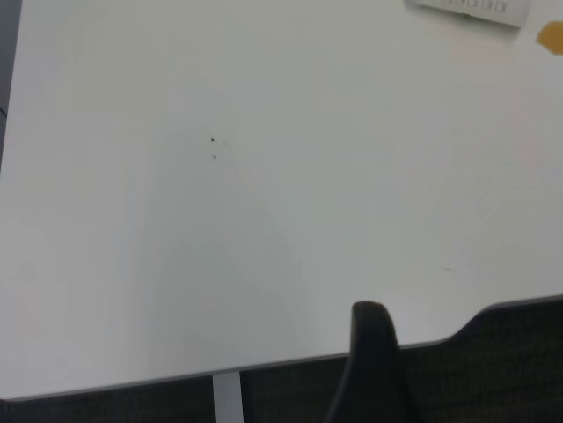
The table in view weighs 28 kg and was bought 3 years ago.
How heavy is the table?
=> The table weighs 28 kg.
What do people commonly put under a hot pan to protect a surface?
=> A trivet
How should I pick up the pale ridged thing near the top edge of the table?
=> Grip it gently by its sides and lift it straight up so it doesn't scrape the table.
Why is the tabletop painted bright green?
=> It isn't green; it's white.
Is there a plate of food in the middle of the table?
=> No, the middle of the table has no plate or food on it.
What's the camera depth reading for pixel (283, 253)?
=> 507 mm
